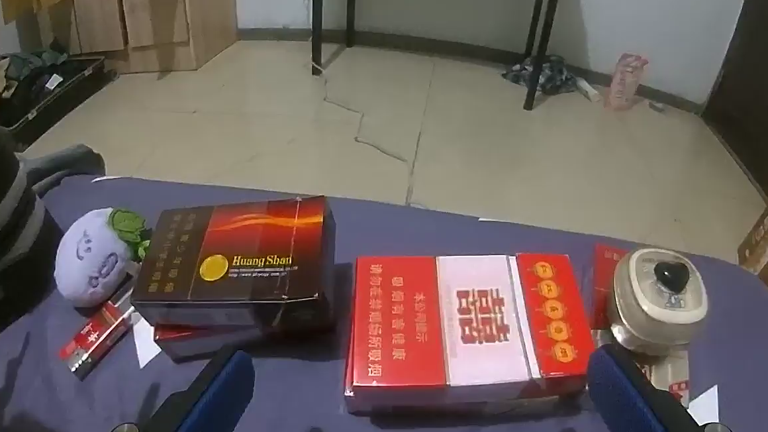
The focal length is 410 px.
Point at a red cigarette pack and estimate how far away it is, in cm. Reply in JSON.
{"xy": [449, 331], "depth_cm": 15.2}
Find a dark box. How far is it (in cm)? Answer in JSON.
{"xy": [257, 262], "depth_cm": 16.6}
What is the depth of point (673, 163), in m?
1.296
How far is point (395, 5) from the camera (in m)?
1.634
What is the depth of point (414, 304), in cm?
15.9
